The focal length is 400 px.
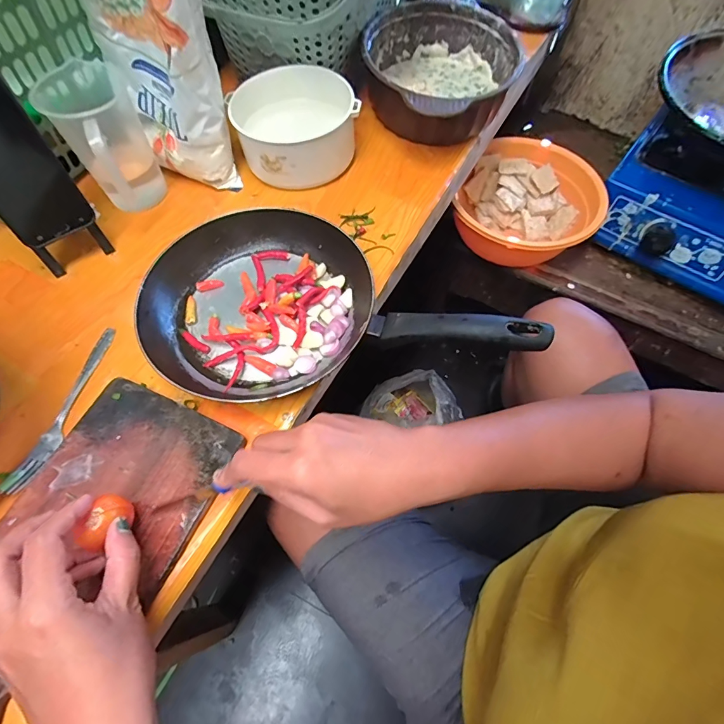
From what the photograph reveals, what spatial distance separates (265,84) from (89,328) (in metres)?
0.38

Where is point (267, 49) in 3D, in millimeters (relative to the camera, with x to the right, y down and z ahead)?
(-126, -414, 535)

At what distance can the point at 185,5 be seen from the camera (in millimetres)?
390

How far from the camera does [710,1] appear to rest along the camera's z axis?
75.8 cm

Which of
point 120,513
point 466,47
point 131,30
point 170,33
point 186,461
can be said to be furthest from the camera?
point 466,47

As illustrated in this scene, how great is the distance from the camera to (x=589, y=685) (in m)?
0.23

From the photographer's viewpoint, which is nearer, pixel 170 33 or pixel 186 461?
pixel 186 461

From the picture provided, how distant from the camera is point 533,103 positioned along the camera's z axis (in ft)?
3.31

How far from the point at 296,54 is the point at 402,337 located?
0.42 meters

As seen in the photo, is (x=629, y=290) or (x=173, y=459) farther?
(x=629, y=290)

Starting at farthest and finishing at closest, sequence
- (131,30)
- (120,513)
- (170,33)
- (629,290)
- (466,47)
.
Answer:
(629,290) → (466,47) → (131,30) → (170,33) → (120,513)

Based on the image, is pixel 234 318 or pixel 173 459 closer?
pixel 173 459

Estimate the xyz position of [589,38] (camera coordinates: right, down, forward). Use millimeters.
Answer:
(507, -720, 900)

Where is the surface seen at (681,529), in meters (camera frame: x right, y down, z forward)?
(0.199, 0.105, 0.252)

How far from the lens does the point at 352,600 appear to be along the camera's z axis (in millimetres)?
430

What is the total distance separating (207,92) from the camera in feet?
1.47

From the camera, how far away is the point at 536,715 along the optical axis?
0.24 m

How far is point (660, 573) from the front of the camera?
248 mm

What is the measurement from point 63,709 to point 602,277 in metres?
0.88

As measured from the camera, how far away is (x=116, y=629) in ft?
0.82

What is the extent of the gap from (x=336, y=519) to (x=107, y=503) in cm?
17.8

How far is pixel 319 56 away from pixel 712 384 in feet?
2.80

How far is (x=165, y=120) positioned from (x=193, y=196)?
3.43 inches
